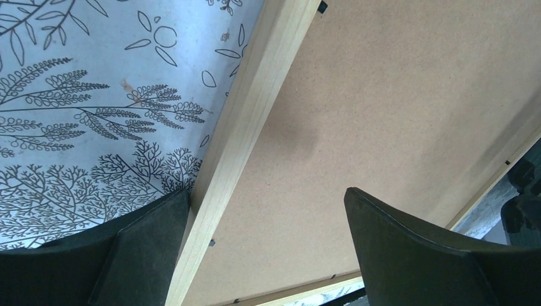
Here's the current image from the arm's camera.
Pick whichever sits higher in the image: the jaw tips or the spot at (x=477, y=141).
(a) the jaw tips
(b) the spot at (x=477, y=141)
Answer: (b)
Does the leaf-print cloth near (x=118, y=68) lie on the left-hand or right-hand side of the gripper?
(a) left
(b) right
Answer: (a)
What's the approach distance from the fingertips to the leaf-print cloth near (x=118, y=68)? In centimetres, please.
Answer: 0.8cm
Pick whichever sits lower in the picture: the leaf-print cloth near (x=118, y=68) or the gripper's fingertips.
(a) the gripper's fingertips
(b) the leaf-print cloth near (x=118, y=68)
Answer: (a)
